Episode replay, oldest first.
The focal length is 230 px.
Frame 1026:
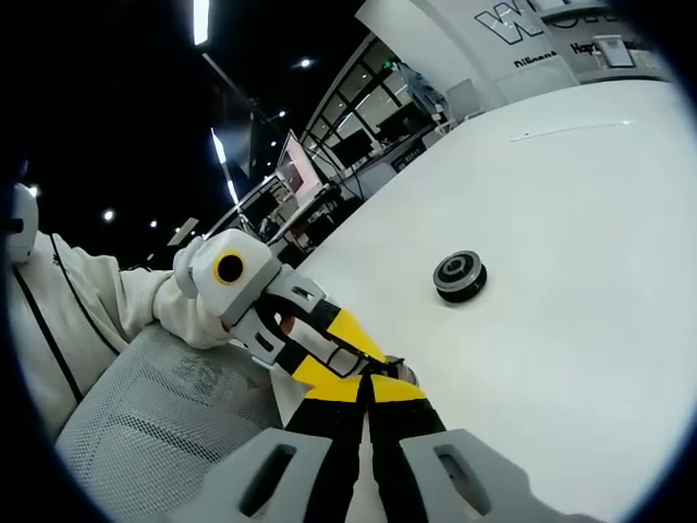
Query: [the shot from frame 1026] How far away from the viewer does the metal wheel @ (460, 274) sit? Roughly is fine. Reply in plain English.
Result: The picture puts the metal wheel @ (460, 274) at a depth of 160mm.
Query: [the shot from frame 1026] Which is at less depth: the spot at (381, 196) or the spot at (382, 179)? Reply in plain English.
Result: Between the spot at (381, 196) and the spot at (382, 179), the one closer to the camera is the spot at (381, 196).
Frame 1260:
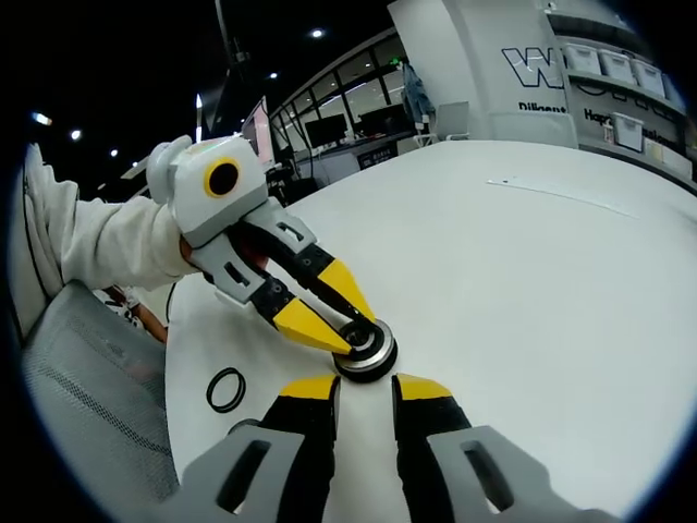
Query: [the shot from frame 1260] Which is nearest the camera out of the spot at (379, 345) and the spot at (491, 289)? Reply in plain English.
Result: Between the spot at (379, 345) and the spot at (491, 289), the one closer to the camera is the spot at (379, 345).
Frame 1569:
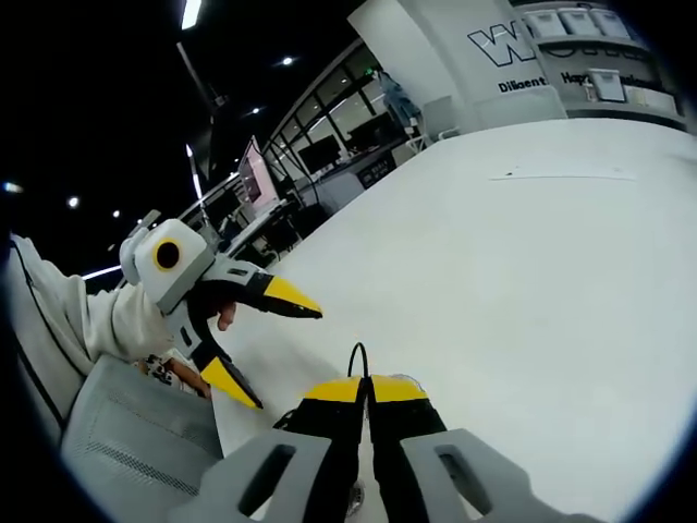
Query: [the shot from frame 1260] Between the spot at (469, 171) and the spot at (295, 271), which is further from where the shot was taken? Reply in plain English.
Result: When the spot at (295, 271) and the spot at (469, 171) are compared by camera distance, the farther is the spot at (469, 171).
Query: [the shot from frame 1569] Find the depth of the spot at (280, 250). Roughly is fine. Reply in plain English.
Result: Relative to the camera, the spot at (280, 250) sits at a depth of 3660mm.
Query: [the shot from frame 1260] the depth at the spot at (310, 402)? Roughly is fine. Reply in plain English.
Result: The picture puts the spot at (310, 402) at a depth of 75mm.
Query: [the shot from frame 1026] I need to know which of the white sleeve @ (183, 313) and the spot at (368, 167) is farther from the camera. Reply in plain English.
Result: Of the white sleeve @ (183, 313) and the spot at (368, 167), the more distant from the viewpoint is the spot at (368, 167).
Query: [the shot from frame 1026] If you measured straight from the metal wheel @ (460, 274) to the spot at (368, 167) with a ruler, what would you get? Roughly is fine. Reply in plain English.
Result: The metal wheel @ (460, 274) and the spot at (368, 167) sit about 2260mm from each other.
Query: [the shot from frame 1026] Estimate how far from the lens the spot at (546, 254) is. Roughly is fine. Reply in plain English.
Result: The camera sees the spot at (546, 254) at a depth of 131mm.
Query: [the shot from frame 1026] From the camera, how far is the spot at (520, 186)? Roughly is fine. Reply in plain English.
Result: The spot at (520, 186) is at a depth of 214mm.
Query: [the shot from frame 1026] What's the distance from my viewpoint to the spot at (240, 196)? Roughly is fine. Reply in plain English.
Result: The estimated depth of the spot at (240, 196) from the camera is 4990mm.
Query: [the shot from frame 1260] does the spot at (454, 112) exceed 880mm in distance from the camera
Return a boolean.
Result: True
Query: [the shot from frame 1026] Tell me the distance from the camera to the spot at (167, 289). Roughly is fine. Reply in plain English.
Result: The distance from the camera to the spot at (167, 289) is 245mm.
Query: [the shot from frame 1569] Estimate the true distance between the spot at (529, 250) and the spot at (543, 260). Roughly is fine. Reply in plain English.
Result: Taking depth into account, the spot at (529, 250) and the spot at (543, 260) are 24mm apart.
